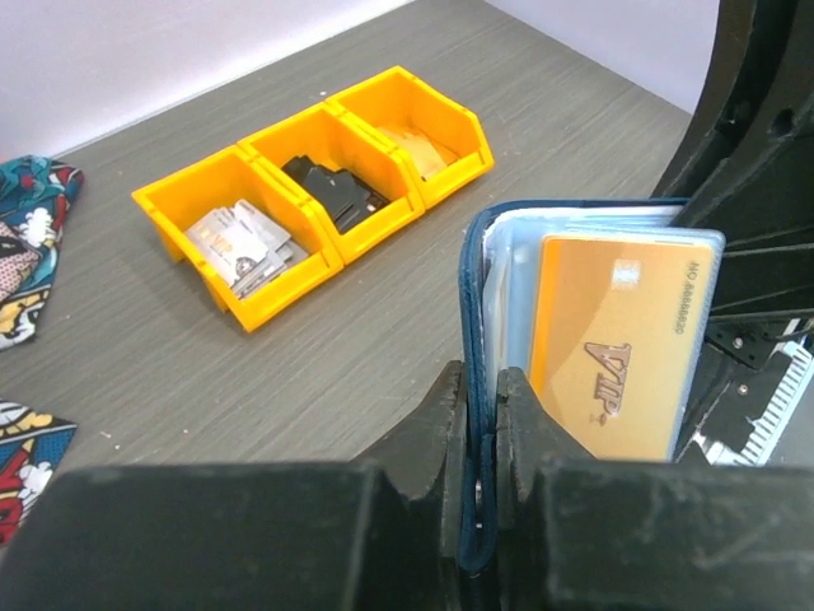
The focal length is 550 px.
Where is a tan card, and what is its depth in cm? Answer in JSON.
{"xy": [621, 293], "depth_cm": 17.1}
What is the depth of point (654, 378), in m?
0.183
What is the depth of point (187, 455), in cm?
47.9
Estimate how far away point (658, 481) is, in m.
0.034
